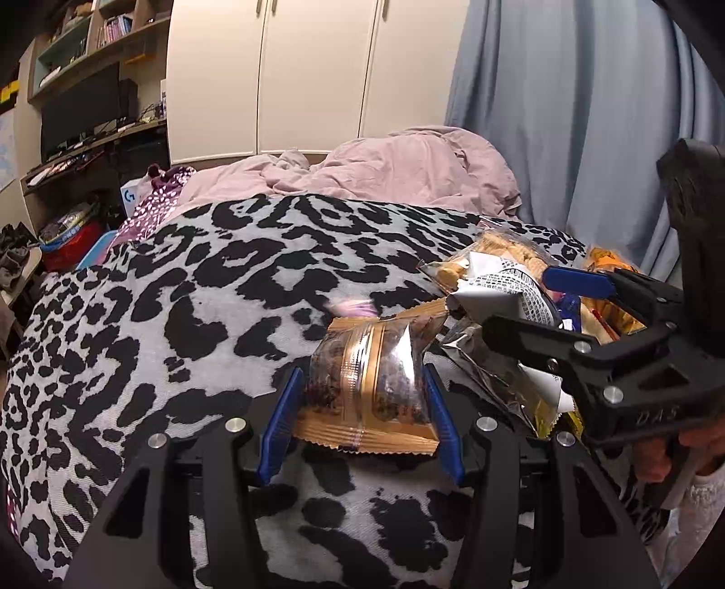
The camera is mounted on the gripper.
estimated 3D distance, point (265, 487) to point (297, 330): 9.5 cm.
spatial distance point (567, 152) to point (165, 255): 86.9 cm.
farther item, point (165, 255) vs point (197, 397): Point (165, 255).
depth at point (297, 330): 16.7 cm.
point (331, 410) ↔ point (563, 165) distance: 82.9 cm.
